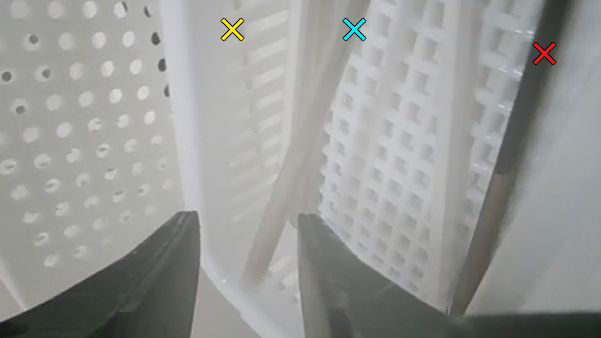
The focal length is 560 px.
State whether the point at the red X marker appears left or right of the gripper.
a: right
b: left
a
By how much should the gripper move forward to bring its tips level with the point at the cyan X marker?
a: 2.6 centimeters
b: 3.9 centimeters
b
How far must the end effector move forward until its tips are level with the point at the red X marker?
0.6 centimeters
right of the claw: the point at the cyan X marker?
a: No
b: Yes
b
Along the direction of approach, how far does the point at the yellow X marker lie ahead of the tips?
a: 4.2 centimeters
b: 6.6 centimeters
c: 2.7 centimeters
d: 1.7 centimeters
a
